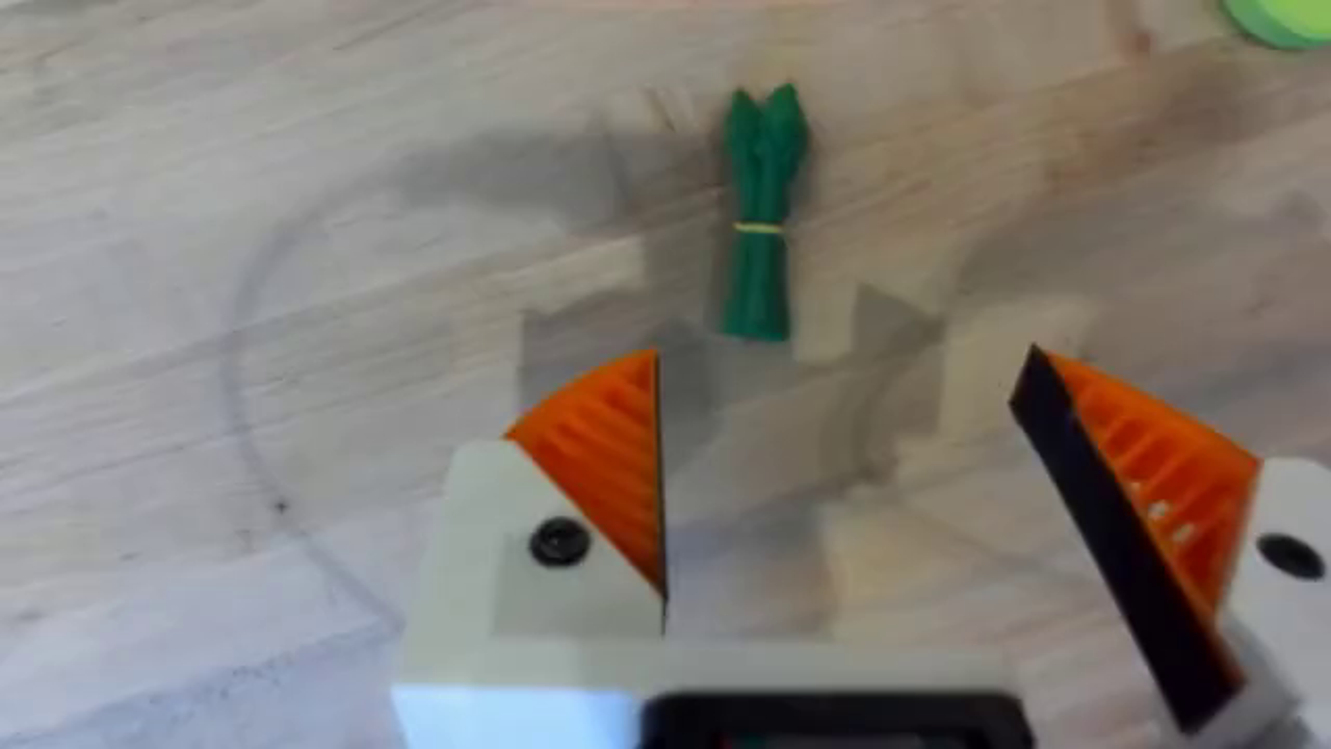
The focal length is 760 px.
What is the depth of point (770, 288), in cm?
32.7
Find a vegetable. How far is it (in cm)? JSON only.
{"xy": [760, 213], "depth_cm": 32.2}
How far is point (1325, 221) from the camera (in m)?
0.366
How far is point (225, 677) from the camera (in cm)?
33.8
